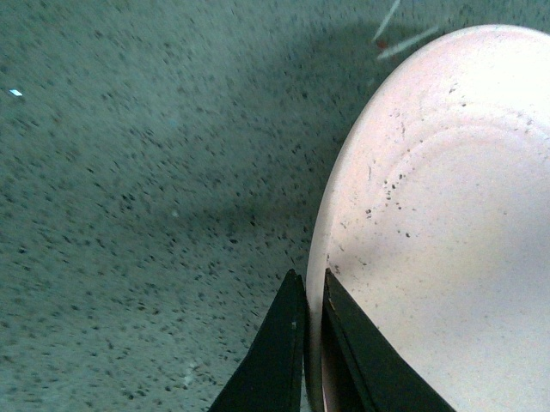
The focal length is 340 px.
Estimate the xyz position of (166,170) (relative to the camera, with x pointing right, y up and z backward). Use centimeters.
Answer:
(-4.6, 1.7, -14.7)

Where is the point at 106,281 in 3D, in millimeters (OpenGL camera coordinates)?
(-68, -29, -138)

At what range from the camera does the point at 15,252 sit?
13.4cm

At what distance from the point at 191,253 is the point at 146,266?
1.9 cm

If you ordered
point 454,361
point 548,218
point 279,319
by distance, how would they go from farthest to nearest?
point 548,218 → point 454,361 → point 279,319

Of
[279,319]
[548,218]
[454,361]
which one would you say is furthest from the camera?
[548,218]

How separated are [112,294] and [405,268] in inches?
4.58

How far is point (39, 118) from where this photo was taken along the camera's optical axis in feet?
0.465

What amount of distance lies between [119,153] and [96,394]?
9.7cm

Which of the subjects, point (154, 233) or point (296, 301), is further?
point (154, 233)

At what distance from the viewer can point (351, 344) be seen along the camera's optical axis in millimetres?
70

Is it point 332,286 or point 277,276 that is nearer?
point 332,286

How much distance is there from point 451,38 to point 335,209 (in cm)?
7.9

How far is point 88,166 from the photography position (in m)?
0.142

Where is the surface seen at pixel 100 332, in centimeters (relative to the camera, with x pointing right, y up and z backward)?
(-6.9, -4.8, -13.5)

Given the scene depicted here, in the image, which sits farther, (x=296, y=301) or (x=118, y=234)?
(x=118, y=234)

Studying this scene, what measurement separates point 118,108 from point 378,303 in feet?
0.437

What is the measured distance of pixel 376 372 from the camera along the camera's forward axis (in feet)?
0.208

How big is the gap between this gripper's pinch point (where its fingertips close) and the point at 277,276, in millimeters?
47

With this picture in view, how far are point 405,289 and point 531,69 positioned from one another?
0.110 metres

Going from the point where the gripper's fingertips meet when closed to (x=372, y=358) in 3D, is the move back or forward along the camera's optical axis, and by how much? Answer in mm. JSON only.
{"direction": "back", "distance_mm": 35}

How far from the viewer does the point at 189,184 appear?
148 millimetres

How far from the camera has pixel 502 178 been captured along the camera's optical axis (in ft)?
0.513

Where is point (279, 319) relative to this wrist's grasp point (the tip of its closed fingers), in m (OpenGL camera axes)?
(-0.008, -0.003, 0.024)

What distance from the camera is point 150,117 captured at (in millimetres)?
149

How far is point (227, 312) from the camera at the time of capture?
14.3 centimetres

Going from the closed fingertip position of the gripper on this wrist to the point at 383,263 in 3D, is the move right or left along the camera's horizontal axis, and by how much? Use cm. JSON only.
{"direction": "right", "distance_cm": 3.2}
